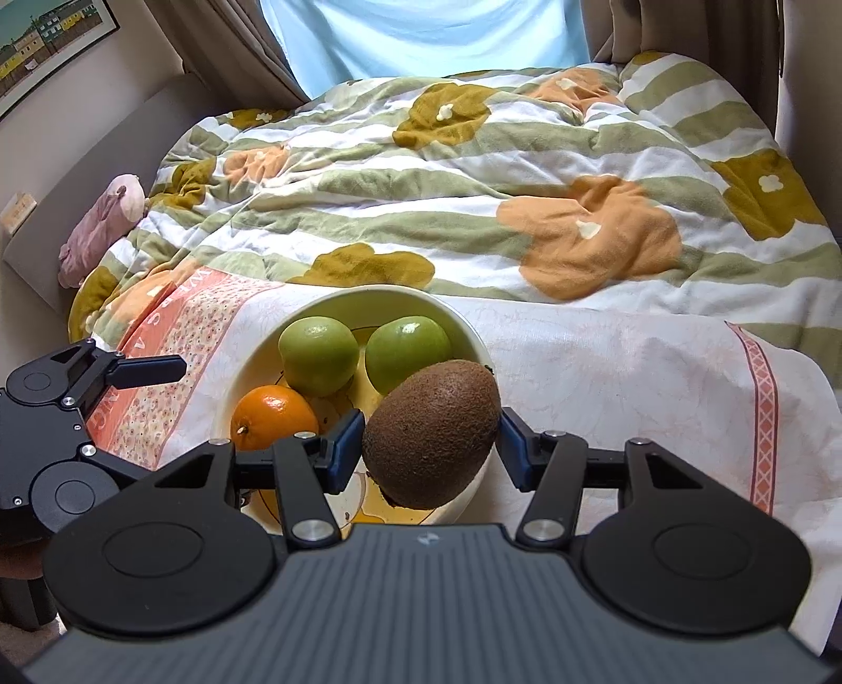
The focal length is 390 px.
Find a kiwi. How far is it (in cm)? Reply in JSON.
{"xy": [428, 438], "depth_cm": 11.7}
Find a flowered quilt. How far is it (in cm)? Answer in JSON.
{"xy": [635, 186], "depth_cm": 53.6}
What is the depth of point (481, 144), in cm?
68.7
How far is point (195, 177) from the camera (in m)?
1.005
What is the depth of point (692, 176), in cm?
48.7
